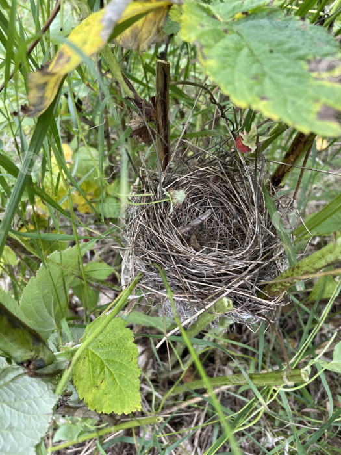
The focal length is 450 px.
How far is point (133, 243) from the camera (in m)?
0.344
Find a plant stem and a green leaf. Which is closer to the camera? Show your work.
Plant stem: at (254, 377), depth ≈ 32.2 cm
Green leaf: at (110, 370), depth ≈ 29.2 cm
Comparison: 29.2 < 32.2
Answer: green leaf
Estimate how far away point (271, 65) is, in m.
0.199
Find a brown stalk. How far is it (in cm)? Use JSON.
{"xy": [162, 110], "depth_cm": 31.1}
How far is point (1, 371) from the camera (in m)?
0.250
